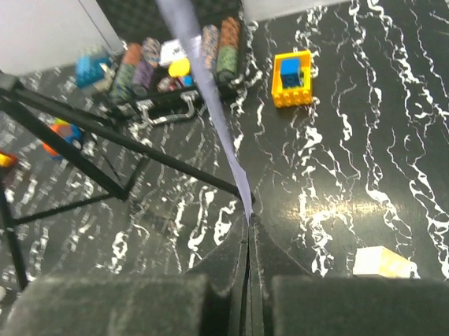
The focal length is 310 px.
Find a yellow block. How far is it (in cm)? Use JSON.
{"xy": [298, 95], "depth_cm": 51.0}
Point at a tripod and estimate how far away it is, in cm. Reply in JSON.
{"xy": [14, 95], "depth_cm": 31.0}
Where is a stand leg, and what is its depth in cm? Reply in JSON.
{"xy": [8, 221], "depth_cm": 37.5}
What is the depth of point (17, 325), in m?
0.031
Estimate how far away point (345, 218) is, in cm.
40.8
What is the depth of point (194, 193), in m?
0.494
